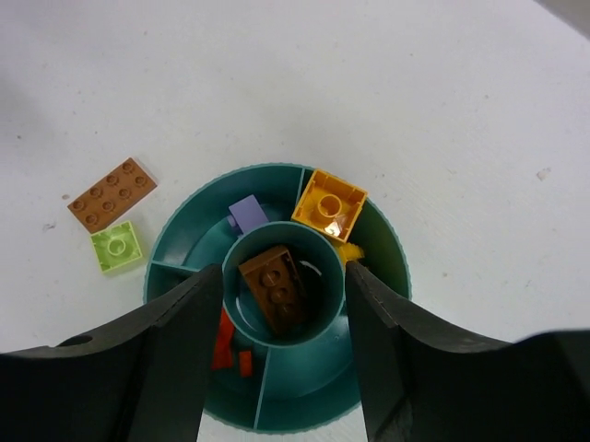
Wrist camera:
> If the image were flipped so that left becomes right, which side of the purple brick at pixel (246, 216) would the brown lego at pixel (120, 191) be on, right or left?
Right
> In an unmirrored copy of the camera image, which side of the brown lego at pixel (120, 191) would the purple brick at pixel (246, 216) appear on: right or left?
Right
